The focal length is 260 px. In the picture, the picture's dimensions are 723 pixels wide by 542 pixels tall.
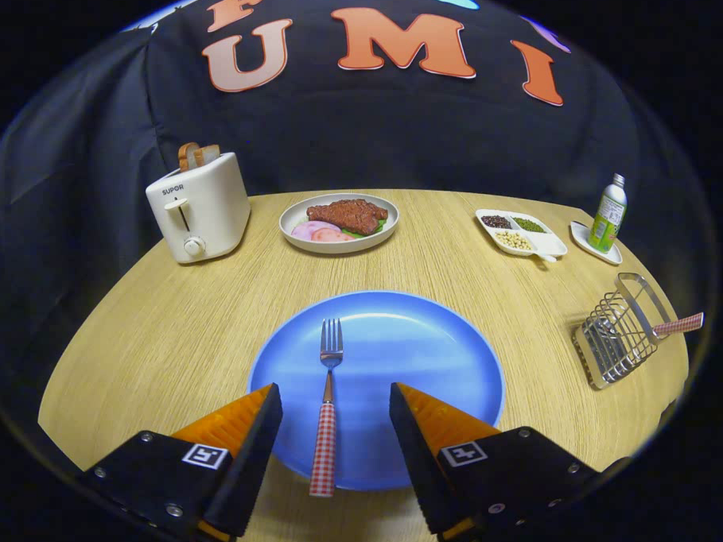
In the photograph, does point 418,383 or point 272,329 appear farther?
point 272,329

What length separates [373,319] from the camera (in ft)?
0.857

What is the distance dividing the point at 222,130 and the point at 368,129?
1.442 ft

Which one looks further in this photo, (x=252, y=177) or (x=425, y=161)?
(x=252, y=177)

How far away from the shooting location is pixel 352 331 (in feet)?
0.817

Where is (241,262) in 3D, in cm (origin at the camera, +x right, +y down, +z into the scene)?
(-18.6, -1.7, 37.6)

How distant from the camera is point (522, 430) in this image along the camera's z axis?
0.222 feet

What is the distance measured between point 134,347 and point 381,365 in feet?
1.013

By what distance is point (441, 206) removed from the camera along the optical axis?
1.742 ft

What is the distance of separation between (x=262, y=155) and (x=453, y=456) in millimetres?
825

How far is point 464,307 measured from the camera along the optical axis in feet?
0.923

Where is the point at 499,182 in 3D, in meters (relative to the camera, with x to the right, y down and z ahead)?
(0.409, -0.301, 0.649)

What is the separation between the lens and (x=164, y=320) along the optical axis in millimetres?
269

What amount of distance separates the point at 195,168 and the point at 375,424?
47.2cm

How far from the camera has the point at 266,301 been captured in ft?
0.987

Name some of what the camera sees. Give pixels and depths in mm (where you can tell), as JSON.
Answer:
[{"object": "table", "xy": [162, 337], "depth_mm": 246}, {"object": "blue plate", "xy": [425, 369], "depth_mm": 210}, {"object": "wire cutlery holder", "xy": [619, 329]}, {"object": "white toaster", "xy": [201, 207], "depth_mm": 316}, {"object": "fork", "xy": [327, 406], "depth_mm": 159}, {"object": "green bottle", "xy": [607, 214]}]

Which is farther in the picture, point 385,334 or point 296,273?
point 296,273

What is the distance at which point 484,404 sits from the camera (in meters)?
0.165
